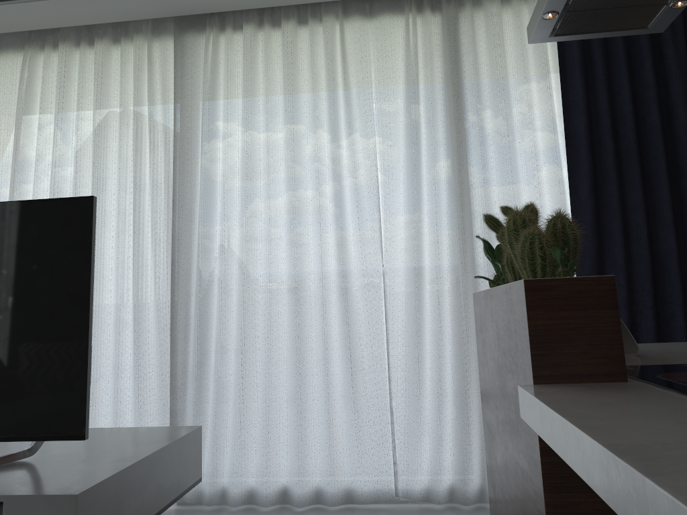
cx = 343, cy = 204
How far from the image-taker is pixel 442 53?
318 cm

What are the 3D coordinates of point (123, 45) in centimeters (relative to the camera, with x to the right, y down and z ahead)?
(-126, -90, 338)

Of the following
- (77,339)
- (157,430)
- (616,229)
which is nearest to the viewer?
(77,339)

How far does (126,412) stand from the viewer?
9.99 feet

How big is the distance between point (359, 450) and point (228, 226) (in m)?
1.29

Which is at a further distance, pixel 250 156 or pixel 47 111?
pixel 47 111

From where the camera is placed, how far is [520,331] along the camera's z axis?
4.14 ft

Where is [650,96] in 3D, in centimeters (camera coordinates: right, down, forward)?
(150, -53, 289)

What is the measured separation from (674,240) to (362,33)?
1857 mm

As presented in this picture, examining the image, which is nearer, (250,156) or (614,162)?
(614,162)

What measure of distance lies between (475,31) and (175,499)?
8.46ft

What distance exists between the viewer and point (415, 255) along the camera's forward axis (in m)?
2.91

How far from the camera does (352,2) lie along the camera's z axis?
3244 millimetres

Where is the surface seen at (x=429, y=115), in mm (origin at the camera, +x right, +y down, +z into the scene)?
(446, -467, 3087)

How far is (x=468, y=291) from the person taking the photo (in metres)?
2.88

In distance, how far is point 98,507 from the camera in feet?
5.03

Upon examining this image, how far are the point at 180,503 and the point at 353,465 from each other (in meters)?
0.90

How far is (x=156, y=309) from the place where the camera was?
3.11 metres

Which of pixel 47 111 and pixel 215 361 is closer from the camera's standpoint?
pixel 215 361

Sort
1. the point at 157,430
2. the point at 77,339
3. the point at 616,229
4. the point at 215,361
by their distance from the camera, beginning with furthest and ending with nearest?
the point at 215,361 > the point at 616,229 > the point at 157,430 > the point at 77,339

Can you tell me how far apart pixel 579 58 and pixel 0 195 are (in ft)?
10.5

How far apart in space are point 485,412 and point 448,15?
2047 millimetres

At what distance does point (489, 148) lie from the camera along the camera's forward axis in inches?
121
